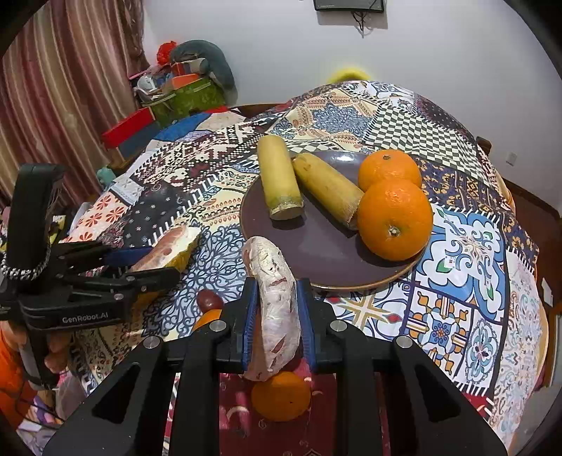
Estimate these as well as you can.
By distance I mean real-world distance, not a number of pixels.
pixel (x=123, y=240) to pixel (x=127, y=214) straight line	3.4 inches
depth of pixel (x=123, y=240)	8.2 inches
depth reading for pixel (x=392, y=296)	5.6 inches
